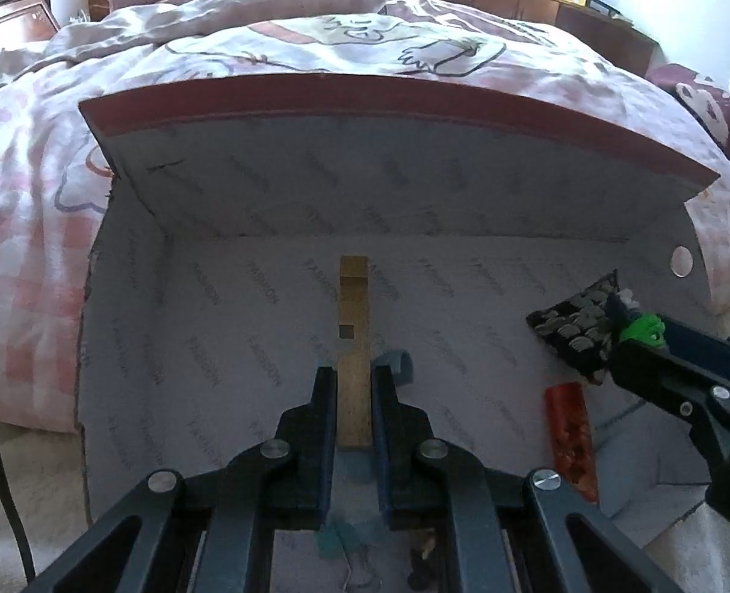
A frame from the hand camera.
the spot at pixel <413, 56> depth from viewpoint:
0.23 meters
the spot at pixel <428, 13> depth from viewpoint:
0.72 meters
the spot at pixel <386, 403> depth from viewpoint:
0.10 meters
